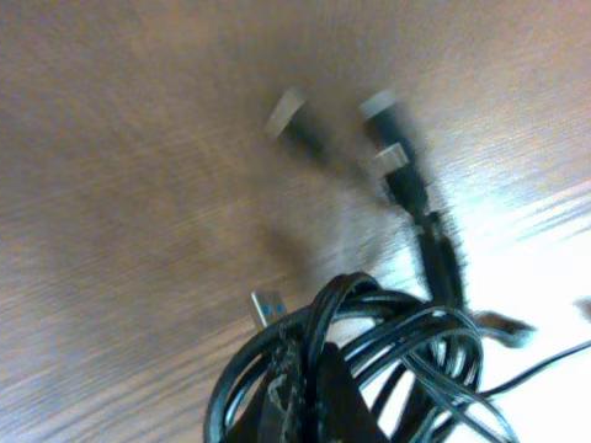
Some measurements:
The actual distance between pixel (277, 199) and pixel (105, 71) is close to 2.8 inches.
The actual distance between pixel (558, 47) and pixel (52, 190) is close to 8.9 inches.
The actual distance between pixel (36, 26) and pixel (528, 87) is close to 7.9 inches.
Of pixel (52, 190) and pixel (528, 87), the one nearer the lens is pixel (52, 190).
